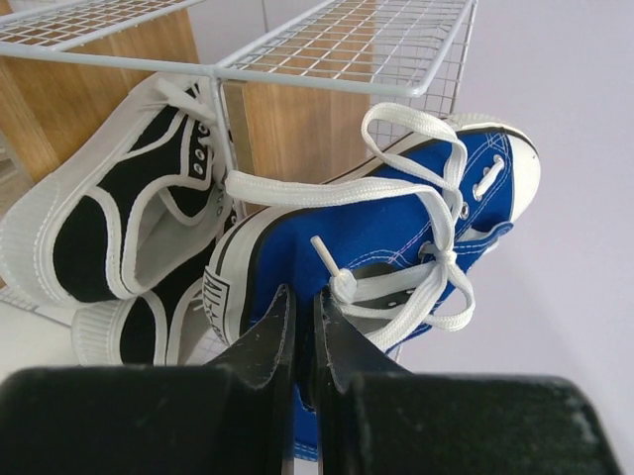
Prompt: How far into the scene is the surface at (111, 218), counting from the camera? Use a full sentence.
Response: The surface at (111, 218) has a depth from the camera of 0.221 m.

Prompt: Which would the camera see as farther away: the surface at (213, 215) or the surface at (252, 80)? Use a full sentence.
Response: Of the surface at (213, 215) and the surface at (252, 80), the one farther from the camera is the surface at (213, 215).

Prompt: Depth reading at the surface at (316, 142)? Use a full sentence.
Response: Along the camera's viewing axis, the surface at (316, 142) is 0.221 m out.

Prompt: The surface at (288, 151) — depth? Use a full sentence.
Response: Along the camera's viewing axis, the surface at (288, 151) is 0.190 m out.

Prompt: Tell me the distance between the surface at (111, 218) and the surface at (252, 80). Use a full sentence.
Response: Taking depth into account, the surface at (111, 218) and the surface at (252, 80) are 0.131 m apart.

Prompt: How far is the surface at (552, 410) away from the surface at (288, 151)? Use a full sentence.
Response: distance from the surface at (552, 410) to the surface at (288, 151) is roughly 0.172 m

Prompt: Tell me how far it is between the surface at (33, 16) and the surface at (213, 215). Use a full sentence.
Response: Going straight from the surface at (33, 16) to the surface at (213, 215) covers 0.160 m.

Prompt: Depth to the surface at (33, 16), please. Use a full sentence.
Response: The camera depth at the surface at (33, 16) is 0.225 m.

